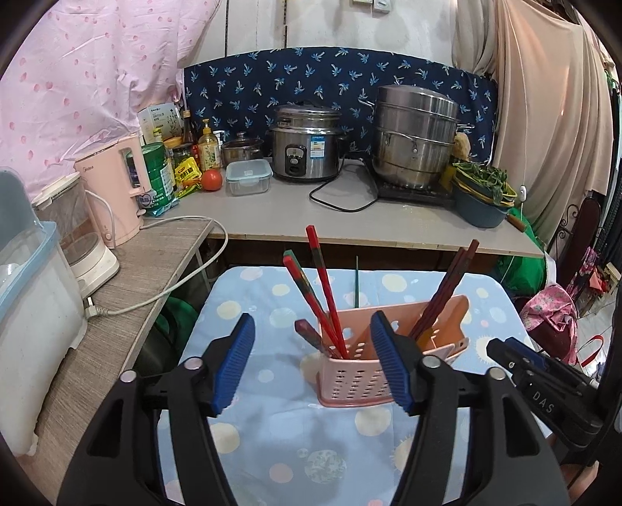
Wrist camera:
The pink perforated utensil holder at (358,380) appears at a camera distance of 22cm.
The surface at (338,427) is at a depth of 26cm.
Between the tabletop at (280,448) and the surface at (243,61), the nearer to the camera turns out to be the tabletop at (280,448).
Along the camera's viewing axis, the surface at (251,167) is 75cm out.
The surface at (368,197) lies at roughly 73cm from the camera.
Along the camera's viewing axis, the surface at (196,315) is 61cm out.
